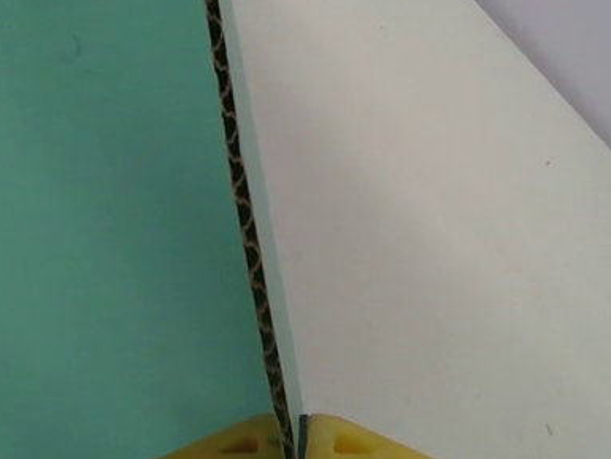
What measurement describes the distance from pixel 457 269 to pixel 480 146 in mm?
92

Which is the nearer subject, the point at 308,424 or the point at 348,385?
the point at 308,424

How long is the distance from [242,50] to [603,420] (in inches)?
10.49

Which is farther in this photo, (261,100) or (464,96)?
(464,96)

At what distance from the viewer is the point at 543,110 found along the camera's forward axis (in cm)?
42.9

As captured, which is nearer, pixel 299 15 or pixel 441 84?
pixel 299 15

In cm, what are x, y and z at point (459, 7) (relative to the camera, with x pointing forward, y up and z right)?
(43.0, 15.5, 10.7)

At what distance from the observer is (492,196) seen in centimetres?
35.8

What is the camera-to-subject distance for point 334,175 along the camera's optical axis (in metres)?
0.301

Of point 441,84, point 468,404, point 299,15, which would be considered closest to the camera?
point 468,404

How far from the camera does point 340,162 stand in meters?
0.307

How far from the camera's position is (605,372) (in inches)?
13.49

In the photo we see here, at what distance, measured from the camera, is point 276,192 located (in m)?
0.278

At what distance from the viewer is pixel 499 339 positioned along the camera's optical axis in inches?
12.26

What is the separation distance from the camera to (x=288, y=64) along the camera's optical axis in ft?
1.042

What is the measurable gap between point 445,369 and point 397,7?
23.0 cm

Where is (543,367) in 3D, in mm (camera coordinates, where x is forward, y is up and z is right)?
(319, -71, 122)

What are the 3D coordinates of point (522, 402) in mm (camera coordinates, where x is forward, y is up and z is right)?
(302, -84, 105)

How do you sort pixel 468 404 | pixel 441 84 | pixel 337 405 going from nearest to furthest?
pixel 337 405, pixel 468 404, pixel 441 84

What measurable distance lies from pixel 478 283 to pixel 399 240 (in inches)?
2.02

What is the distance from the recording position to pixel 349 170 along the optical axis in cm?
30.8

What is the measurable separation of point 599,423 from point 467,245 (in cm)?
11.4

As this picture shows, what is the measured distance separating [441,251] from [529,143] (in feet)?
0.432
